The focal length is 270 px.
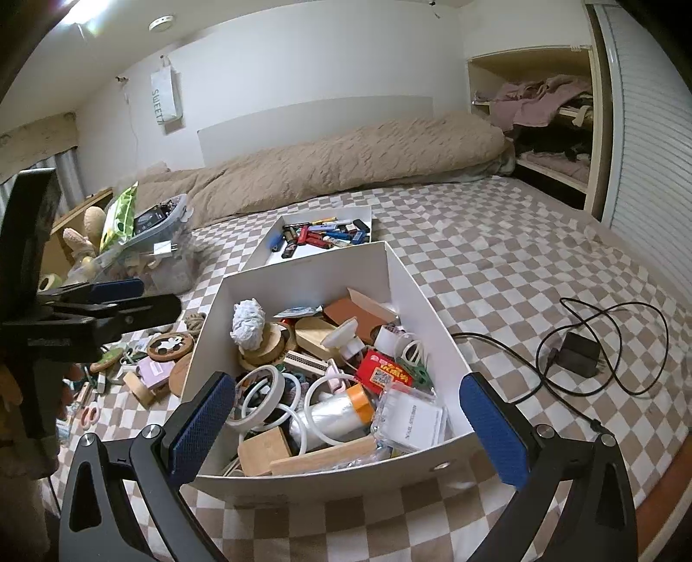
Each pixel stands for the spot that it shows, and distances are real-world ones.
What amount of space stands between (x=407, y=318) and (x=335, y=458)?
0.22 meters

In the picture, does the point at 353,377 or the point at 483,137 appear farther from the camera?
the point at 483,137

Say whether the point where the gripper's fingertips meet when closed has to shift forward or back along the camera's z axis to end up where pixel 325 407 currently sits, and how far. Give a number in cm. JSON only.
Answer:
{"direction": "forward", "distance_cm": 11.9}

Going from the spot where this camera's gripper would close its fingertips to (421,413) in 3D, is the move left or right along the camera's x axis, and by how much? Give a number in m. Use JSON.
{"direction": "right", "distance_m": 0.074}

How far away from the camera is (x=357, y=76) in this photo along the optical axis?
92.3 centimetres

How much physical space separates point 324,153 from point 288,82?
19.08 inches

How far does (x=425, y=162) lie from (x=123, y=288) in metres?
0.97

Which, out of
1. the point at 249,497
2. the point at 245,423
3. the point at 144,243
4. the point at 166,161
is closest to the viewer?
the point at 249,497

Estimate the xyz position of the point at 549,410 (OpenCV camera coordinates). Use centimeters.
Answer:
(24.9, 13.8, 24.1)

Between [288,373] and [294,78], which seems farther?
[294,78]

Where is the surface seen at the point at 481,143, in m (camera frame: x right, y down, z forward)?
(0.522, -0.611, 0.829)

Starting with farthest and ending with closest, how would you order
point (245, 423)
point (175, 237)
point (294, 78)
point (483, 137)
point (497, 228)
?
point (294, 78) → point (483, 137) → point (497, 228) → point (175, 237) → point (245, 423)

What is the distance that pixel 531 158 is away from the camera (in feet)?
2.73

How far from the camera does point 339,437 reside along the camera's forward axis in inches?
9.32

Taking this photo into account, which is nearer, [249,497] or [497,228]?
[249,497]

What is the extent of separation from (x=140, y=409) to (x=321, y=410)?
1.112 feet

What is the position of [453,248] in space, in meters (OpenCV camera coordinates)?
(0.238, -0.115, 0.569)

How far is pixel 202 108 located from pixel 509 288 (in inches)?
55.52

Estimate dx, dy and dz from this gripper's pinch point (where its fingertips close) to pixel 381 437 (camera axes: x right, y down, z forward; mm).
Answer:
(28, 89, 88)

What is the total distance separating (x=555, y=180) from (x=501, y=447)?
46.44 inches

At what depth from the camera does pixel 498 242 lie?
22.03 inches

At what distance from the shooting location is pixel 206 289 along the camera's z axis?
22.81 inches

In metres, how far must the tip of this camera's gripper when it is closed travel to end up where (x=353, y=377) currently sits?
0.16

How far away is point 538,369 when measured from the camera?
288 millimetres

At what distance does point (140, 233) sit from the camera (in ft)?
1.55

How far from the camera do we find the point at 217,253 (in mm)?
719

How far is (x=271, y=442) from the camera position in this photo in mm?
229
